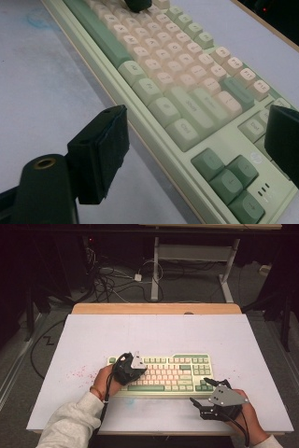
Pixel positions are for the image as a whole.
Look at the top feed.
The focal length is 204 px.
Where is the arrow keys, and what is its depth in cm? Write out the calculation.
Location: (231, 179)
Edge pixels: (218, 175), (236, 196)
Size in pixels = √((236 - 218)² + (196 - 175)²) = 28 px
True size ≈ 1.7 cm
Depth = focal length · true size / size in pixels = 204 · 1.7 / 28 = 12.4 cm
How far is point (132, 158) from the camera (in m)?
0.153
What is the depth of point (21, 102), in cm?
15.2
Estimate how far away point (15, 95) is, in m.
0.154
